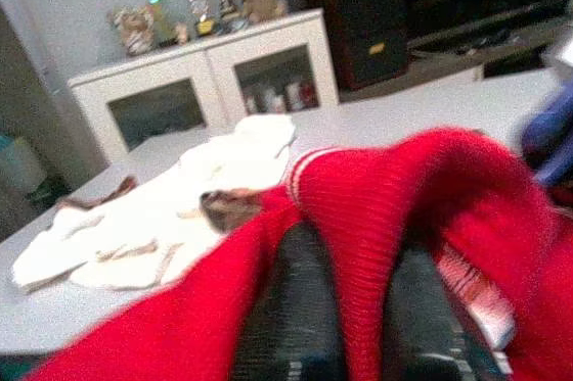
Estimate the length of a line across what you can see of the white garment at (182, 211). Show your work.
Actual size ≈ 39.4 cm
Edge pixels: (26, 289), (286, 161)
Size in the image = √((286 − 26)² + (289 − 161)²) = 290 px
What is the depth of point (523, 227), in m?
0.078
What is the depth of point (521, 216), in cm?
7.8
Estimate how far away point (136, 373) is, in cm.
7.1
